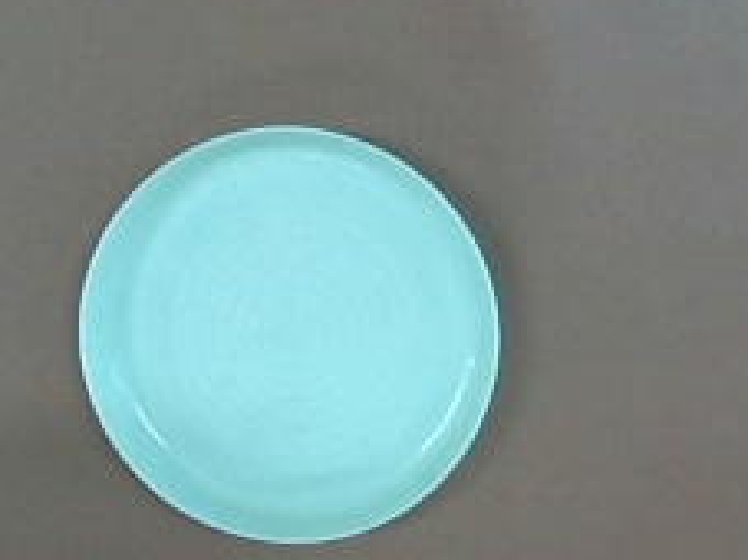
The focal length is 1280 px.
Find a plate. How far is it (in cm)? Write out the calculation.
Pixel: (285, 308)
Opposite edges: (80, 334), (499, 334)
Apparent span = 499 - 80 = 419 px
Actual span ≈ 18.5 cm
Distance = focal length × actual span / apparent span = 1280 × 18.5 / 419 = 56.5 cm
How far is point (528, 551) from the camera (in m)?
0.590
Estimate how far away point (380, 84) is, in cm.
55.1
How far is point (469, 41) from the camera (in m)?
0.547
